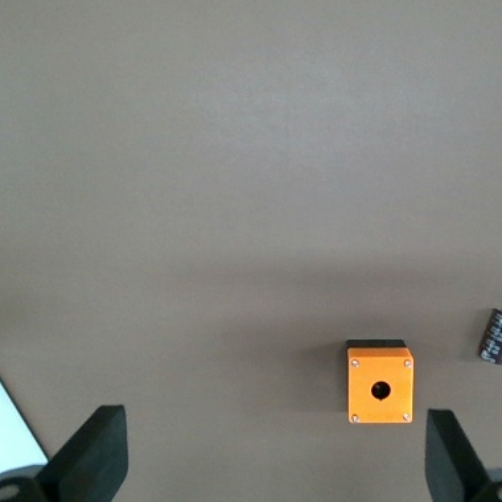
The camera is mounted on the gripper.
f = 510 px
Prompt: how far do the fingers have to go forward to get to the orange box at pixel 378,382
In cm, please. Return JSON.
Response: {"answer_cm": 41}

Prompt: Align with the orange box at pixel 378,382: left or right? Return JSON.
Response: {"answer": "right"}

